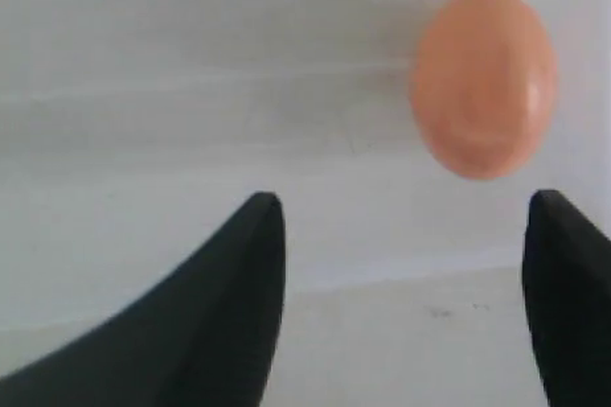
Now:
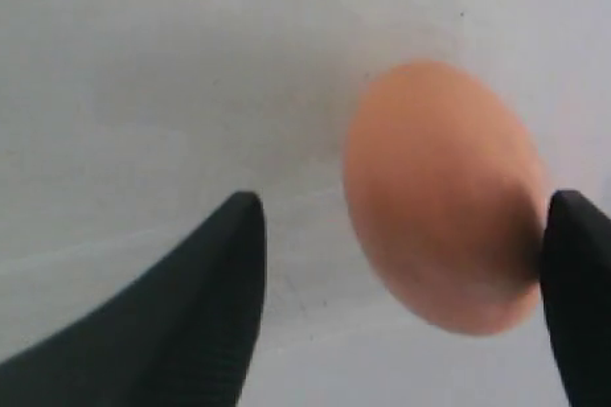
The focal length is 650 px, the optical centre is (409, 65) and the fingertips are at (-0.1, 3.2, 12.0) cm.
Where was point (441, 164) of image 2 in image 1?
[490, 61]
